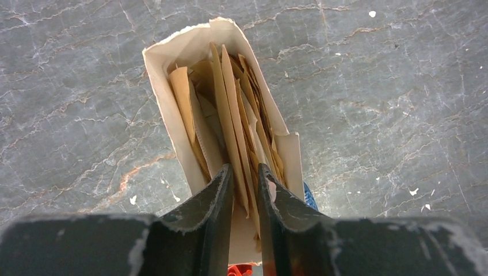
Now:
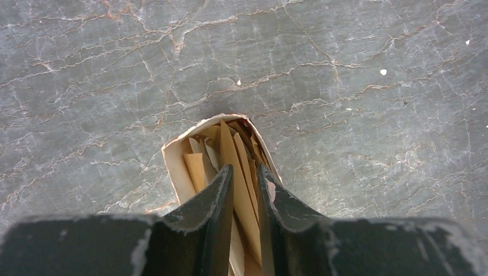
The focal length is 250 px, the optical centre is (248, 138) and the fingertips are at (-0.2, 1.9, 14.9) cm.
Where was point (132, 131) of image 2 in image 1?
[115, 85]
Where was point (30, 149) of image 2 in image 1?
[10, 108]
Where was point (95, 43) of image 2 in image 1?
out of view
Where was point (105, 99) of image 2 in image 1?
[86, 52]
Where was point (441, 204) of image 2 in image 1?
[436, 150]
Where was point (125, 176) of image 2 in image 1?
[111, 133]
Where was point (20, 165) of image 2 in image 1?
[1, 125]
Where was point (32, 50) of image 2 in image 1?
[5, 2]
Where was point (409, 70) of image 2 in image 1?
[399, 11]
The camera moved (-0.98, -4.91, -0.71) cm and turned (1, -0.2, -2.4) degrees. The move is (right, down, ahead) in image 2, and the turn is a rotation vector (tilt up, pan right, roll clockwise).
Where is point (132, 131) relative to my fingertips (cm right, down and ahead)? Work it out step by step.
Same point in image 1: (115, 85)
Lens distortion: small
With the camera's turn undone = (115, 85) rotated by (-1, 0.2, 2.4) degrees = (119, 84)
Disparity in y = 84 - 131 = -47 px
Pixels from centre = 84 - 138 = -54 px
Depth = (focal length * move down - pixels from centre * move ahead) / disparity = (250 * (-4.91) - (-54) * (-0.71)) / (-47) = (-1227.5 - 38.34) / (-47) = -1265.84 / (-47) = 26.9 cm
Right of the camera = (x - centre x) * depth / focal length = (132 - 248) * 26.9 / 250 = -12.5 cm
Down from the camera = (y - centre y) * depth / focal length = (131 - 138) * 26.9 / 250 = -0.8 cm
Offset = (right, down, depth) - fingertips = (-12.5, -0.8, 26.9) - (-0.2, 1.9, 14.9) = (-12.3, -2.7, 12.0) cm
Would closing now pinch that exact spot? no
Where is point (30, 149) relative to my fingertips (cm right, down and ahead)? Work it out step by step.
Same point in image 1: (10, 108)
Lens distortion: small
With the camera's turn undone = (10, 108) rotated by (-1, 0.2, 2.4) degrees = (14, 103)
Disparity in y = 103 - 149 = -46 px
Pixels from centre = 103 - 138 = -35 px
Depth = (focal length * move down - pixels from centre * move ahead) / disparity = (250 * (-4.91) - (-35) * (-0.71)) / (-46) = (-1227.5 - 24.85) / (-46) = -1252.35 / (-46) = 27.2 cm
Right of the camera: about -24.1 cm
Down from the camera: about 1.2 cm
Offset = (right, down, depth) - fingertips = (-24.1, 1.2, 27.2) - (-0.2, 1.9, 14.9) = (-23.9, -0.7, 12.3) cm
Would closing now pinch that exact spot? no
